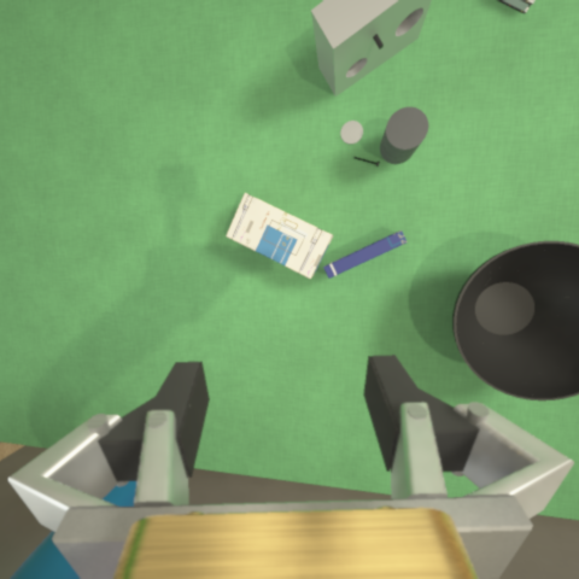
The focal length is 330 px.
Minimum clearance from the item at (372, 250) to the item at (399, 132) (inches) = 2.7
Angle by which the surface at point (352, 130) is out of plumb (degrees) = 90
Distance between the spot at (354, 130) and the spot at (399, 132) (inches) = 2.6
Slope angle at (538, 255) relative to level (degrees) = 61
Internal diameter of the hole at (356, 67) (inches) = 0.9
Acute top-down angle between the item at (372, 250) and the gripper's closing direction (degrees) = 24
